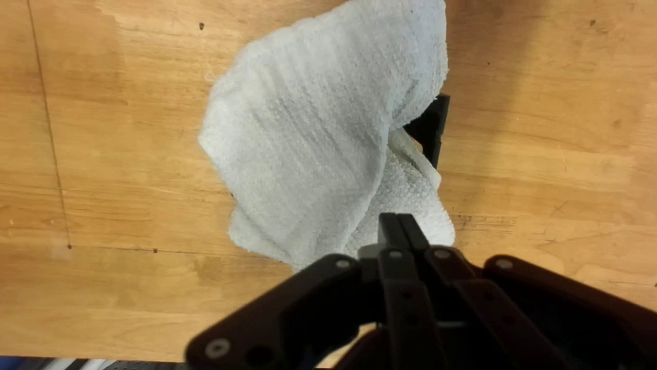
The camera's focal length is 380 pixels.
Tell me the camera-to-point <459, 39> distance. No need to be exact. Its depth is about 0.35 m.
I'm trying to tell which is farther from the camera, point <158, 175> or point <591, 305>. It would be point <158, 175>.
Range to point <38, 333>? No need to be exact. Close to 0.43 m.
